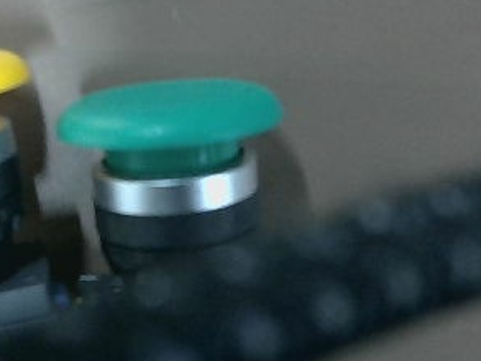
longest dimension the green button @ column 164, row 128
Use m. 0.038 meters
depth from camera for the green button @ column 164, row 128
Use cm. 12.5 centimeters
